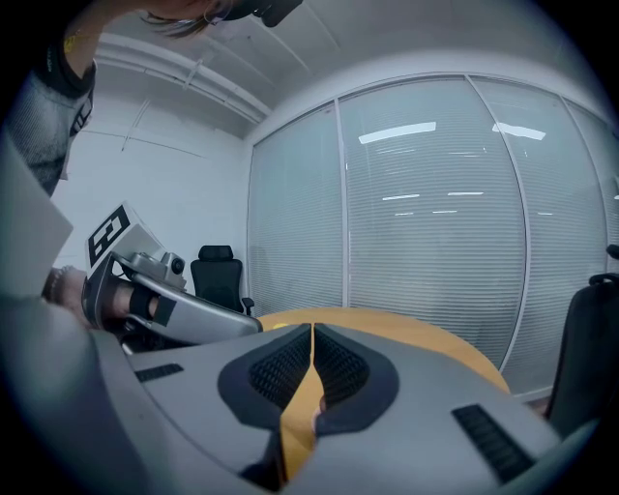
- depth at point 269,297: 1.3 m
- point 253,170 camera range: 1.5 m
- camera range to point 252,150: 1.5 m
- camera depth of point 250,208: 1.5 m
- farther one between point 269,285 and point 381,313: point 269,285
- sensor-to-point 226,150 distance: 1.5 m
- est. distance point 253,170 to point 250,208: 0.4 m
